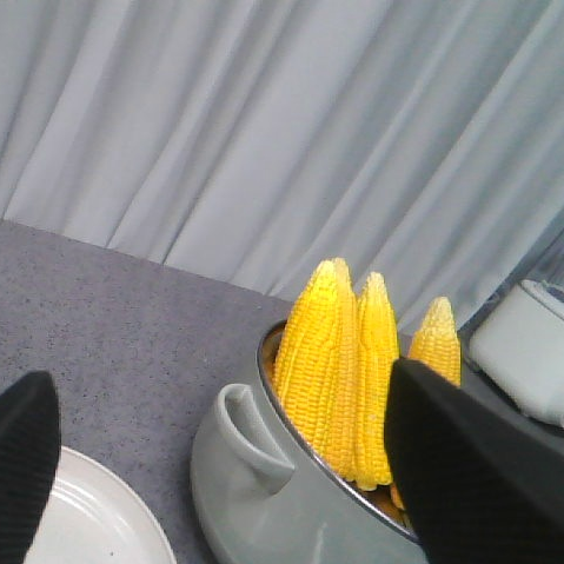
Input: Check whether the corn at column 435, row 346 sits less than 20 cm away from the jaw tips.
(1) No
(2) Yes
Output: 1
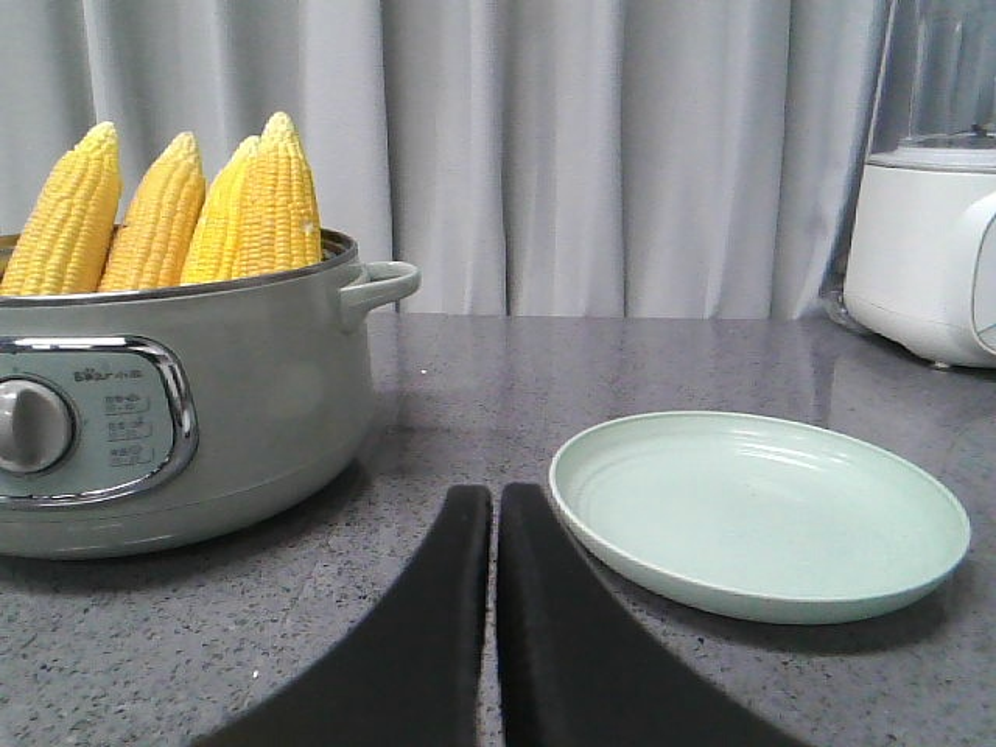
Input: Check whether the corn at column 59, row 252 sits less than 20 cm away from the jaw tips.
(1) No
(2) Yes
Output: 1
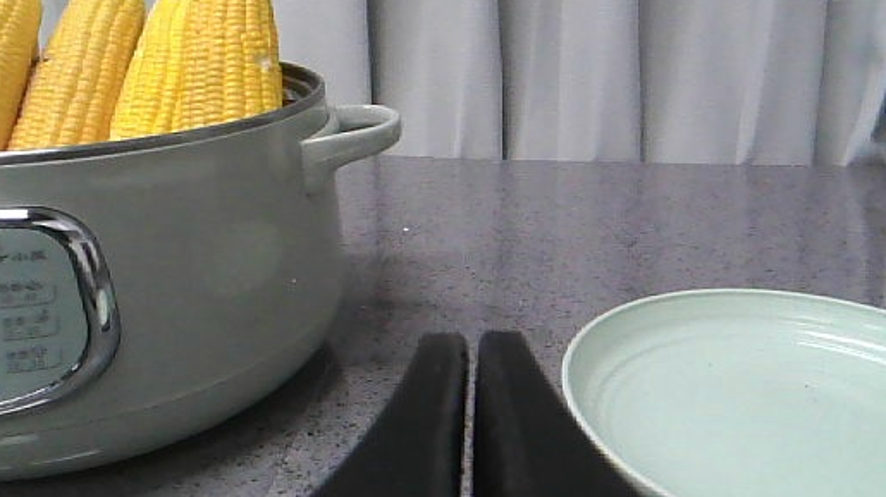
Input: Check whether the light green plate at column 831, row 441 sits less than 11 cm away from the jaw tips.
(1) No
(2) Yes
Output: 1
